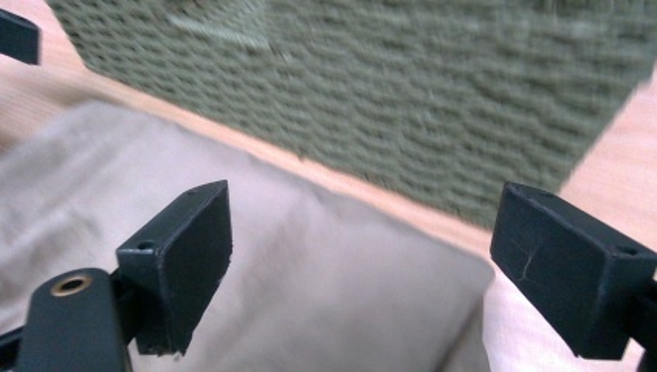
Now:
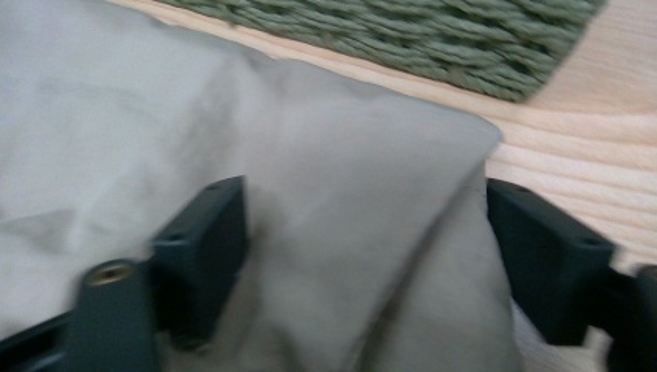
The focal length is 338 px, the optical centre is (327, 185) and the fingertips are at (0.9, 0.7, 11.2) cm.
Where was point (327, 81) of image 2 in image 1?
[370, 213]
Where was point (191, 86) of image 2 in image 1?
[276, 213]
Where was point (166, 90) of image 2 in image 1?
[261, 217]
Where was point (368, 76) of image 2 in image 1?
[399, 206]
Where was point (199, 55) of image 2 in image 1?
[282, 188]
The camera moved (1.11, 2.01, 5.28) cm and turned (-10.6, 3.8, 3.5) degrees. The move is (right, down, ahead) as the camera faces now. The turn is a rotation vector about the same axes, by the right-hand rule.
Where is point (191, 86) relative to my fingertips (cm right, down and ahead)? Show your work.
Match in image 1: (276, 213)
Lens distortion: small
Corrected for the turn = (276, 213) rotated by (10.6, -3.8, -3.5) degrees = (253, 154)
Disparity in y = 154 - 86 = 68 px
Pixels from centre = 154 - 185 = -31 px
Depth = (focal length * move down - pixels from centre * move ahead) / disparity = (338 * 2.01 - (-31) * 5.28) / 68 = (679.38 - (-163.68)) / 68 = 843.06 / 68 = 12.4 cm
Right of the camera = (x - centre x) * depth / focal length = (191 - 327) * 12.4 / 338 = -5.0 cm
Down from the camera = (y - centre y) * depth / focal length = (86 - 185) * 12.4 / 338 = -3.6 cm
From the fingertips = (right, down, depth) - fingertips = (-5.0, -3.6, 12.4) - (0.9, 0.7, 11.2) = (-5.9, -4.3, 1.2) cm
Would the fingertips close on that exact spot? no
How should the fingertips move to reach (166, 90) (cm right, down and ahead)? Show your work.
Match in image 1: (261, 217)
Lens distortion: small
Corrected for the turn = (261, 217) rotated by (10.6, -3.8, -3.5) degrees = (238, 159)
Disparity in x = 238 - 166 = 72 px
Pixels from centre = 238 - 327 = -89 px
Depth = (focal length * move right - pixels from centre * move ahead) / disparity = (338 * 1.11 - (-89) * 5.28) / 72 = (375.18 - (-469.92)) / 72 = 845.1 / 72 = 11.7 cm
Right of the camera = (x - centre x) * depth / focal length = (166 - 327) * 11.7 / 338 = -5.6 cm
Down from the camera = (y - centre y) * depth / focal length = (90 - 185) * 11.7 / 338 = -3.3 cm
From the fingertips = (right, down, depth) - fingertips = (-5.6, -3.3, 11.7) - (0.9, 0.7, 11.2) = (-6.5, -4.0, 0.5) cm
Would the fingertips close on that exact spot? no
